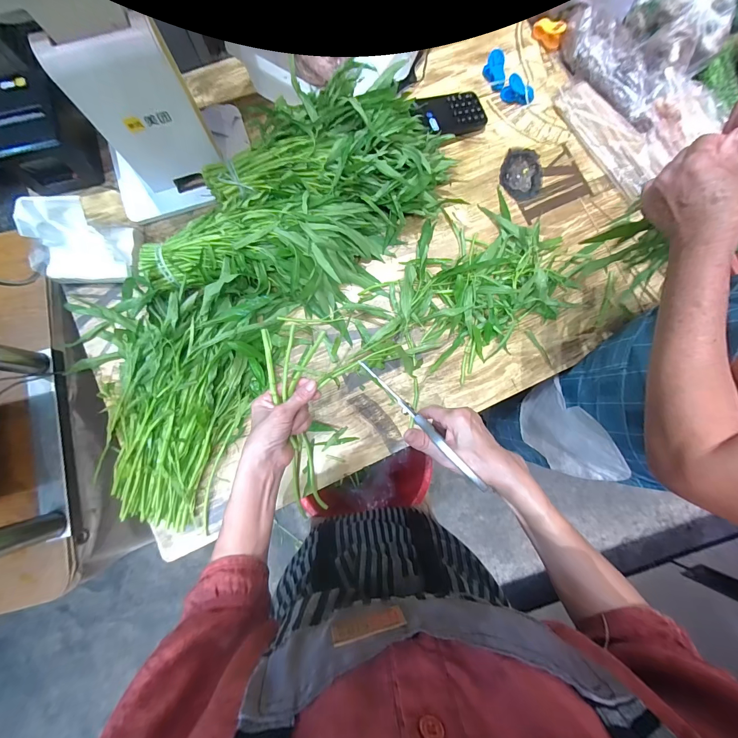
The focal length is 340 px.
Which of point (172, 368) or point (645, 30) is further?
point (645, 30)

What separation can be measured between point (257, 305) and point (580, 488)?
4.101 ft

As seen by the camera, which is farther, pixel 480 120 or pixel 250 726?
pixel 480 120

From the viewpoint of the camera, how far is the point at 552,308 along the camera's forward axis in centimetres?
56.6

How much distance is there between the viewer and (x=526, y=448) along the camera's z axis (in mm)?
691

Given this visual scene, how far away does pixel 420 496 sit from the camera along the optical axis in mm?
879

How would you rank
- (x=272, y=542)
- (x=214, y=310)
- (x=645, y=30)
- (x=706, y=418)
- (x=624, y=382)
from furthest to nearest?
1. (x=272, y=542)
2. (x=645, y=30)
3. (x=214, y=310)
4. (x=624, y=382)
5. (x=706, y=418)

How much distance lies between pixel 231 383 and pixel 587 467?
594 mm

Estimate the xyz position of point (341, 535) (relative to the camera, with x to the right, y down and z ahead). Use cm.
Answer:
(-4.9, 30.0, 60.4)

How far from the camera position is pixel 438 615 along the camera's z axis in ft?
0.771

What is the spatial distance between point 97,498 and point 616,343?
84.8 centimetres

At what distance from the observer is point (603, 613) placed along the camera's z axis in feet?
0.988

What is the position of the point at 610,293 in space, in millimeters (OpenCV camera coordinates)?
(420, -131, 582)

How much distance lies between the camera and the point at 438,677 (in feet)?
0.637

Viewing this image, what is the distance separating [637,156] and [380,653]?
802 millimetres

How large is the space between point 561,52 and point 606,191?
272 millimetres

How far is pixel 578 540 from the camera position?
323 mm

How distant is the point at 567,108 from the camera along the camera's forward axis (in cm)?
60.5

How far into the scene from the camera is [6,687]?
1026 mm

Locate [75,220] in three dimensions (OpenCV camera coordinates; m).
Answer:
(-0.426, -0.215, 0.487)

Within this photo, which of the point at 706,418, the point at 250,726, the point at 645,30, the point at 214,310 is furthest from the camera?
the point at 645,30

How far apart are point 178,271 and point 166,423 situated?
22.7 centimetres
